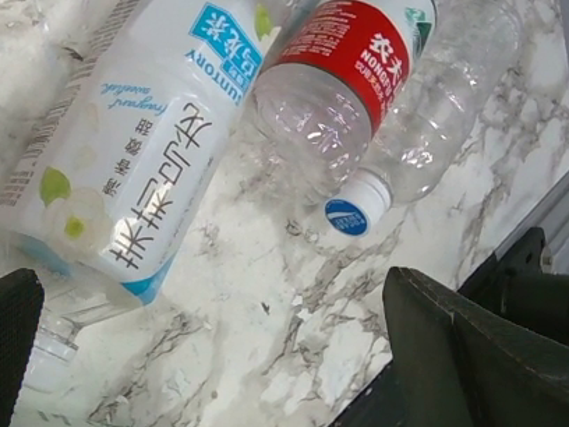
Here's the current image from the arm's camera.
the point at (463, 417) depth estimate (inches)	4.2
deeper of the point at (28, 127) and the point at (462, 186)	point at (462, 186)
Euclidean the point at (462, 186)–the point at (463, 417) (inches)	16.0
